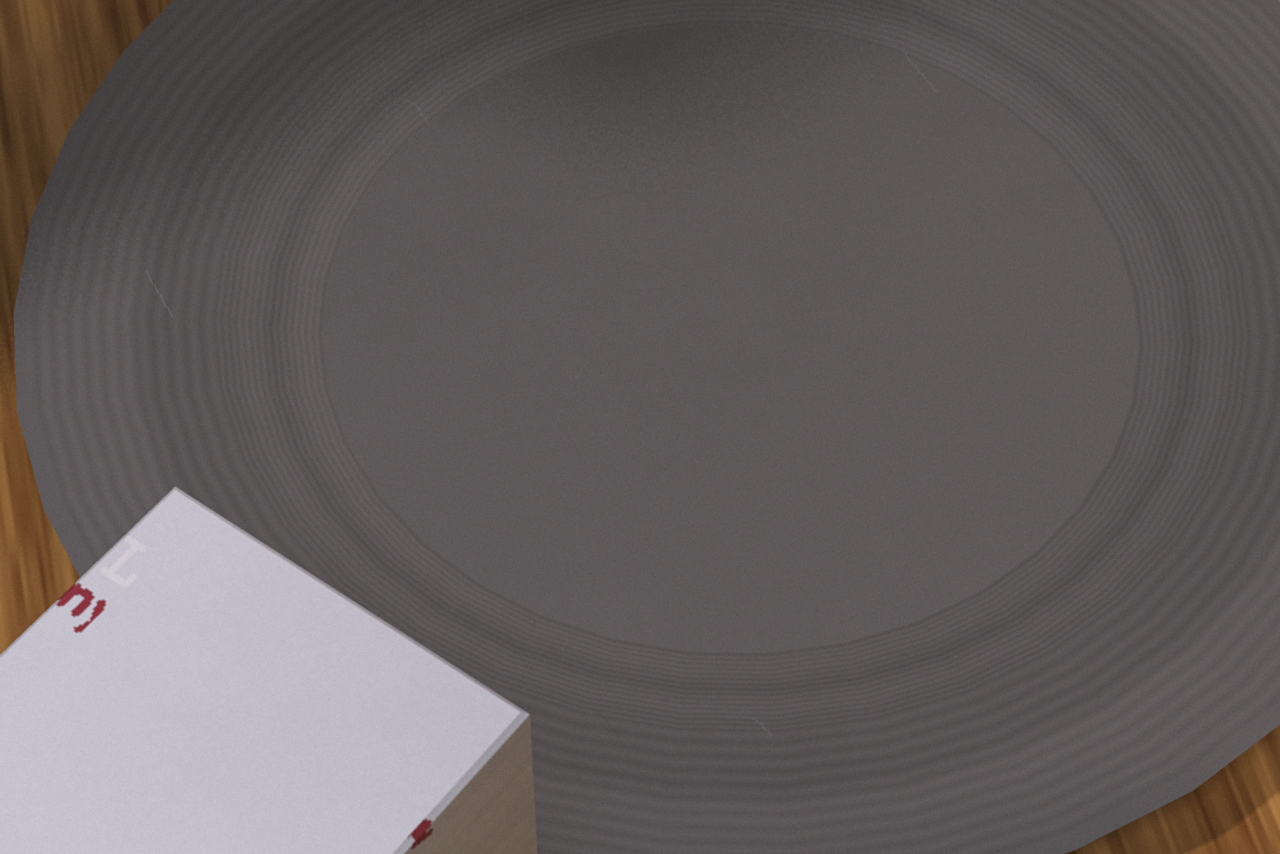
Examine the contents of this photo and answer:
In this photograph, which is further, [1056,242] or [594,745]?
[1056,242]

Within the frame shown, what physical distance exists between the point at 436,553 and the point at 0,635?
0.253 feet

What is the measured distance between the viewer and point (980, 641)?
1.735 feet

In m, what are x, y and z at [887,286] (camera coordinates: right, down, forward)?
(0.047, -0.026, 0.581)

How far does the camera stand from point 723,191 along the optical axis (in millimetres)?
596

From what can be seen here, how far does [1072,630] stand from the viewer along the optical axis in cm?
52.7

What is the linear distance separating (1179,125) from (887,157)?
5.7 cm

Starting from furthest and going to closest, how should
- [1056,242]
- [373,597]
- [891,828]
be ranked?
[1056,242]
[373,597]
[891,828]

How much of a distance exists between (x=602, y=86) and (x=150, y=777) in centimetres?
26.9

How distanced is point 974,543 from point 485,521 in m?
0.086

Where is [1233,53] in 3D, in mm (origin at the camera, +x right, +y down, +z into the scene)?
(116, -73, 606)

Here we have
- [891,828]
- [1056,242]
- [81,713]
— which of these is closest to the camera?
[81,713]

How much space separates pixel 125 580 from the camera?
39.1 cm

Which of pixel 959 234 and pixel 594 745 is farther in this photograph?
pixel 959 234

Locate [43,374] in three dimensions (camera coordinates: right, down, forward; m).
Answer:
(-0.107, -0.009, 0.556)

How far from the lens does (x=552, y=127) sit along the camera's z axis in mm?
606

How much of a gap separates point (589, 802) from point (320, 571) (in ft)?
0.219

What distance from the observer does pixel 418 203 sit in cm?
59.4

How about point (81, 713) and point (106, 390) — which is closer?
point (81, 713)

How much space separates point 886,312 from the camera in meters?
0.578

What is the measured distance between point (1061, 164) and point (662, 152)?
77 millimetres

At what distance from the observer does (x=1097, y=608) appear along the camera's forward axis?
530mm

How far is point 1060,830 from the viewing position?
0.498 metres
